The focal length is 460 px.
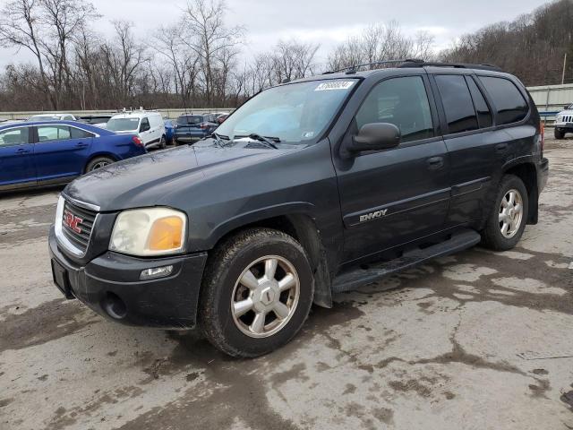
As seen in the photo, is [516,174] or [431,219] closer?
[431,219]

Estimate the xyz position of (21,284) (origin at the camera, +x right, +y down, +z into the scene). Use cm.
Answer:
(-254, 66, 435)

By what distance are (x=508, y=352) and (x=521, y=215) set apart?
7.69 ft

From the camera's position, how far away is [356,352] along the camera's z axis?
2.90 metres

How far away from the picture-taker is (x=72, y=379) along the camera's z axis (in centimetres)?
276

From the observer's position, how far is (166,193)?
8.29ft

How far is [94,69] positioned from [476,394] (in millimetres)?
55285

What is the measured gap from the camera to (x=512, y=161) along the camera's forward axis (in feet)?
14.4

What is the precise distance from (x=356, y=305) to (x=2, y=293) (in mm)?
3198

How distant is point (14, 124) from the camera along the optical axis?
913 centimetres

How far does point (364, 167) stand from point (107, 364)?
7.03 feet

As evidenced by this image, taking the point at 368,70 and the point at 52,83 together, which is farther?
the point at 52,83

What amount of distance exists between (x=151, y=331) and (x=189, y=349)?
424 millimetres

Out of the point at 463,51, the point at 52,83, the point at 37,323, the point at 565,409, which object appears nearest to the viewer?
the point at 565,409

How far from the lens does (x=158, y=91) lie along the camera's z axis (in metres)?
54.8

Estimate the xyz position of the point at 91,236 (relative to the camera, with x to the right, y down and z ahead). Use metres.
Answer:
(-1.10, 0.12, 2.56)

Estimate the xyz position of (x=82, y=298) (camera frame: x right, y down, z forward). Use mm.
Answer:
(-1194, 491, 2670)

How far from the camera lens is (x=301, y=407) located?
2.40 metres

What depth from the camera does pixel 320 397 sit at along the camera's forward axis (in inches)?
97.3

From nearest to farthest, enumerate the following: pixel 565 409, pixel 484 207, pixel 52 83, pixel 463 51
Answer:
1. pixel 565 409
2. pixel 484 207
3. pixel 52 83
4. pixel 463 51

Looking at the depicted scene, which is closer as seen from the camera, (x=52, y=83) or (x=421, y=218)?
(x=421, y=218)

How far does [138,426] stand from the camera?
90.6 inches

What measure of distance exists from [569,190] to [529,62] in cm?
6599
